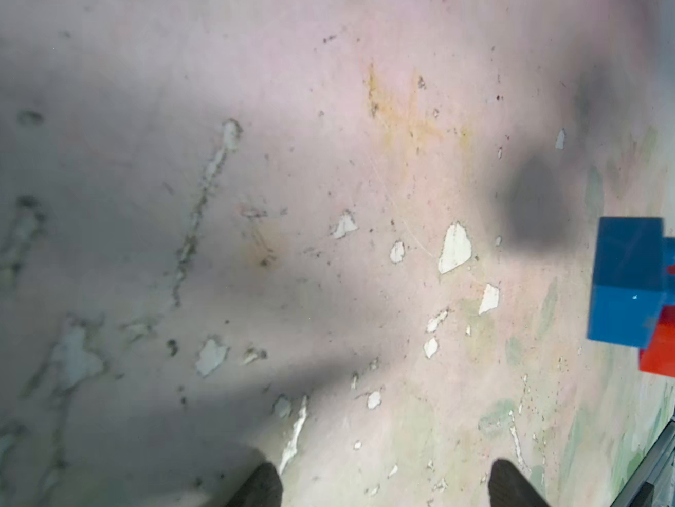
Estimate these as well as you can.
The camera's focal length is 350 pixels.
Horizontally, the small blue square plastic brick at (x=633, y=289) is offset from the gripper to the right.
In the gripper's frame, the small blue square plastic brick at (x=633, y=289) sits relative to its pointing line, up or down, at 32 mm up.
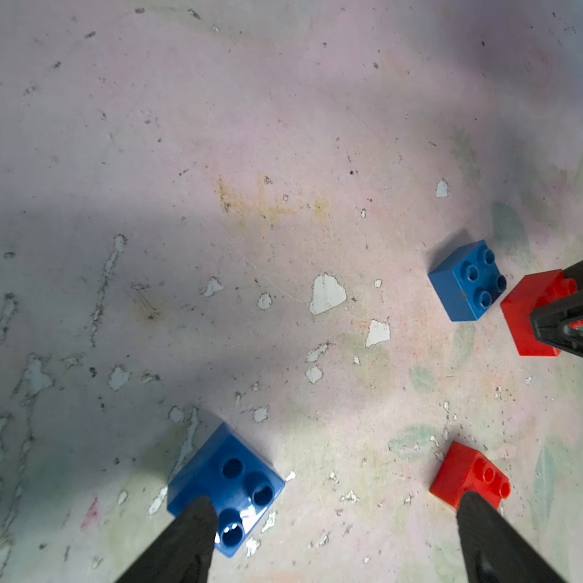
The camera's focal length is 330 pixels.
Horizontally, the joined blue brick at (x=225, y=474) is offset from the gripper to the left.
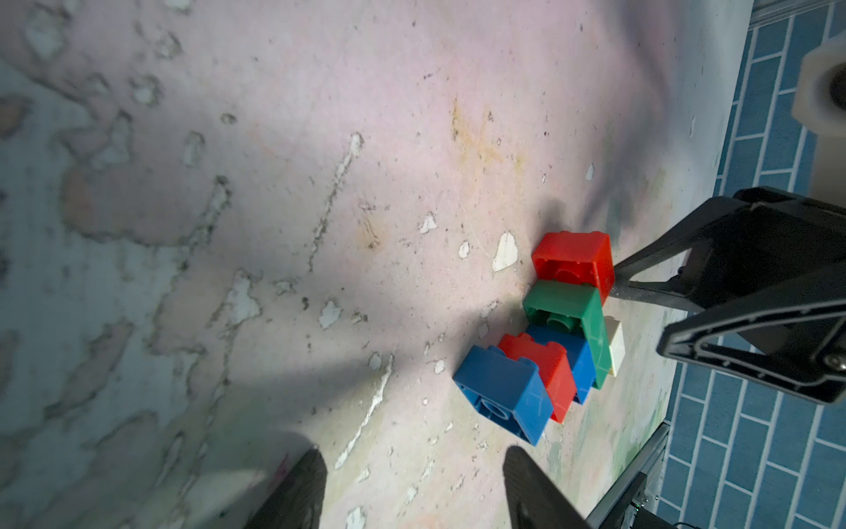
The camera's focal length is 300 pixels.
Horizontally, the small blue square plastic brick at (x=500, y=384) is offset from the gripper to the right.
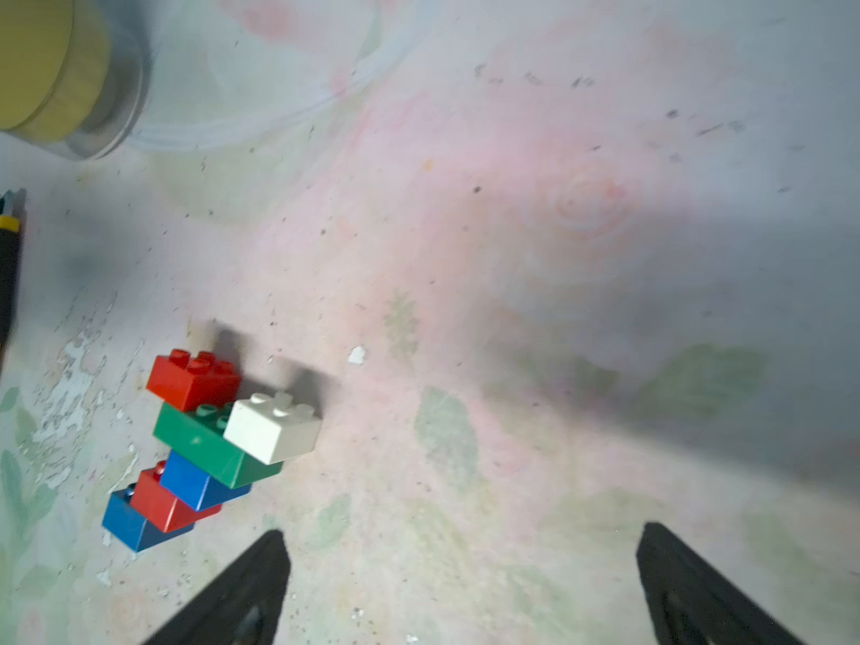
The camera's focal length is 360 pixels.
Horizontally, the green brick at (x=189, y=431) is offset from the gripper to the left.
